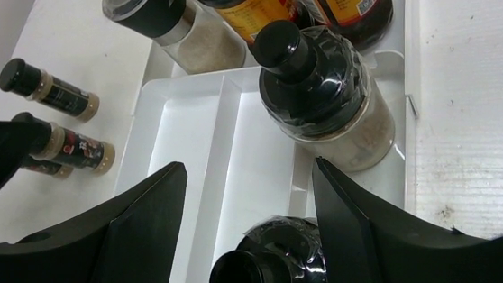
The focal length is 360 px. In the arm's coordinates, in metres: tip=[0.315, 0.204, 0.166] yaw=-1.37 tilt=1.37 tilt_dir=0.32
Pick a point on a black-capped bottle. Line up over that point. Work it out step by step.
Black-capped bottle: pixel (21, 78)
Going straight down, the gripper lands at: (350, 223)
Offset right in the picture ~ -0.315 m
Offset up in the picture ~ 0.169 m
Picture right, in the arm's axes = (cos(yaw), sin(yaw)) = (cos(-1.37), sin(-1.37)) = (0.199, -0.980)
Picture up, in the arm's axes = (-sin(yaw), cos(yaw)) = (0.980, 0.199)
Move = offset right * picture right + offset up * picture up = -0.315 * (0.199, -0.980) + 0.169 * (0.980, 0.199) = (0.103, 0.342) m
New position = tip + move = (0.315, 0.204) + (0.103, 0.342) = (0.418, 0.546) m
Distance to move = sqrt(0.103**2 + 0.342**2) = 0.357 m
Already lined up (within 0.02 m)? 0.357 >= 0.02, so no
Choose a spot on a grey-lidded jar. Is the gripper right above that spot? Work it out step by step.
Grey-lidded jar: pixel (145, 1)
Going straight down, the gripper lands at: (350, 223)
Offset right in the picture ~ -0.093 m
Offset up in the picture ~ 0.149 m
Picture right, in the arm's axes = (cos(yaw), sin(yaw)) = (cos(-1.37), sin(-1.37)) = (0.199, -0.980)
Picture up, in the arm's axes = (-sin(yaw), cos(yaw)) = (0.980, 0.199)
Move = offset right * picture right + offset up * picture up = -0.093 * (0.199, -0.980) + 0.149 * (0.980, 0.199) = (0.128, 0.121) m
New position = tip + move = (0.315, 0.204) + (0.128, 0.121) = (0.443, 0.325) m
Distance to move = sqrt(0.128**2 + 0.121**2) = 0.176 m
Lined up (within 0.02 m)? 0.176 >= 0.02, so no
